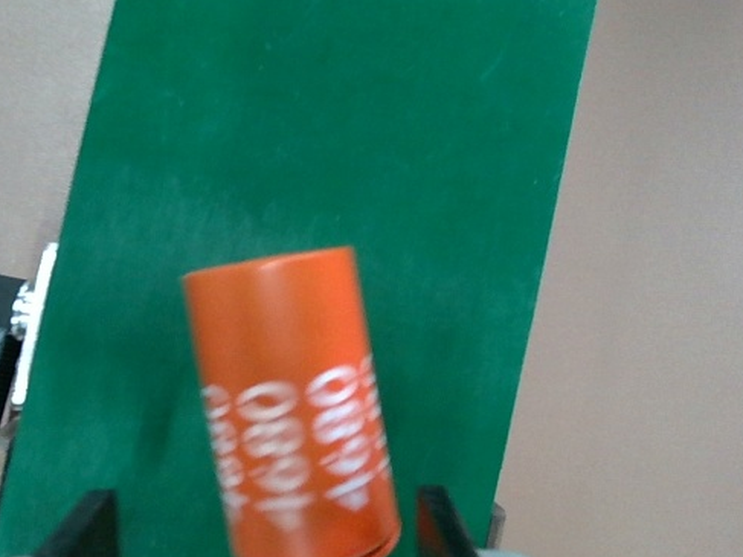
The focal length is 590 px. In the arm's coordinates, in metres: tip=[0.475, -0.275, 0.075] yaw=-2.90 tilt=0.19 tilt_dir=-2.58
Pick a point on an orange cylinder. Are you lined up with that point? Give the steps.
Orange cylinder: at (276, 322)
Where the gripper would land: (269, 507)
Gap right in the picture ≈ -0.002 m
Gap up in the picture ≈ 0.055 m
Picture right, in the arm's axes = (cos(yaw), sin(yaw)) = (cos(-2.90), sin(-2.90)) = (-0.971, -0.239)
Picture up, in the arm's axes = (-sin(yaw), cos(yaw)) = (0.239, -0.971)
Move = gap right × picture right + gap up × picture up = -0.002 × (-0.971, -0.239) + 0.055 × (0.239, -0.971) = (0.015, -0.053) m
Target = tip + move = (0.475, -0.275) + (0.015, -0.053) = (0.490, -0.328) m
Length of the move = √(0.015² + (-0.053)²) = 0.055 m
Lined up (within 0.02 m)? 0.055 ≥ 0.02, so no
